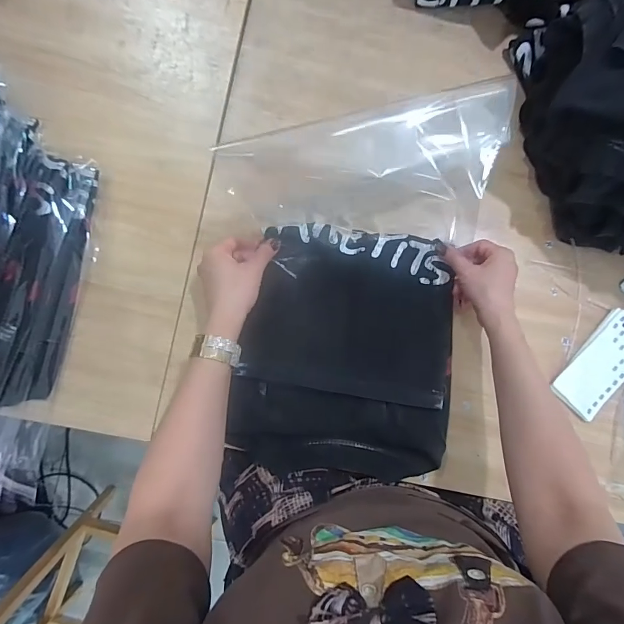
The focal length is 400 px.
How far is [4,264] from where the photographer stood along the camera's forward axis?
47.8 cm

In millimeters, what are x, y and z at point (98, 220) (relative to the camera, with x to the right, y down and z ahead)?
(-263, -111, 535)

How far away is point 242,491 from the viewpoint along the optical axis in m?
0.486

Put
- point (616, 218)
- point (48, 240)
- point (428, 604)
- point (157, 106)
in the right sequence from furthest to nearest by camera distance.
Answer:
point (157, 106) → point (48, 240) → point (616, 218) → point (428, 604)

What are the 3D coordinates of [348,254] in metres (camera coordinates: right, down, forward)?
(0.047, -0.068, 0.494)

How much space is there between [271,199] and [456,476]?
16.26 inches

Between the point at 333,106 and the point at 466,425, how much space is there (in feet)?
1.493

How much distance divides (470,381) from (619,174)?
11.00 inches

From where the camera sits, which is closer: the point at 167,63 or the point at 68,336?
the point at 68,336

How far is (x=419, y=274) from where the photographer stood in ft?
1.660

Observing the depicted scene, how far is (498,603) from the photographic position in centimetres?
21.1

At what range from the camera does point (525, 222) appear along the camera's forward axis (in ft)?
1.747

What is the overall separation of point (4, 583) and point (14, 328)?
883 millimetres

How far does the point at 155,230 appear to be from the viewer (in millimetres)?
543

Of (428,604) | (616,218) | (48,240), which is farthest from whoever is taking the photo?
(48,240)

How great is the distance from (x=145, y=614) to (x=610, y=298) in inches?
24.25

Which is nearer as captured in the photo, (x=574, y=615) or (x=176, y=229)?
(x=574, y=615)

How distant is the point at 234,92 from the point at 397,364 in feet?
1.357

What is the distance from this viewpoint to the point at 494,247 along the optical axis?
1.543ft

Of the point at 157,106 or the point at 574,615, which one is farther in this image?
the point at 157,106

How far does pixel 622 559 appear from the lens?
24.6 cm

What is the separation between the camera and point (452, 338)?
0.503 meters

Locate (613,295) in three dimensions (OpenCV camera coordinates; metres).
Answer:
(0.412, -0.022, 0.514)
